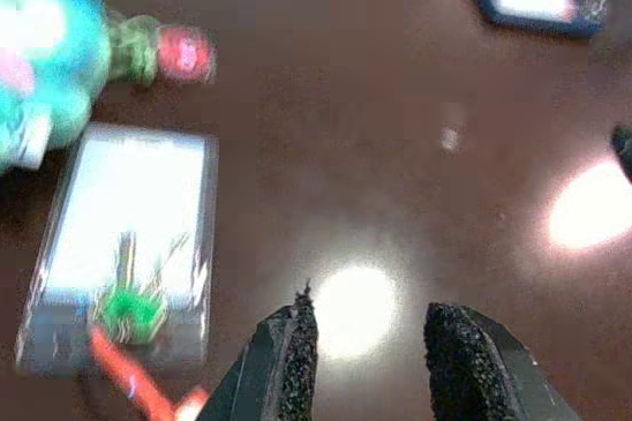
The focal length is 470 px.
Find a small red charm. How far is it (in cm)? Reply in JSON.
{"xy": [185, 49], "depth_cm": 25.6}
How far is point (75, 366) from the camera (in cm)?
16.5
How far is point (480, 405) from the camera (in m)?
0.079
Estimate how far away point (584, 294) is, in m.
0.254
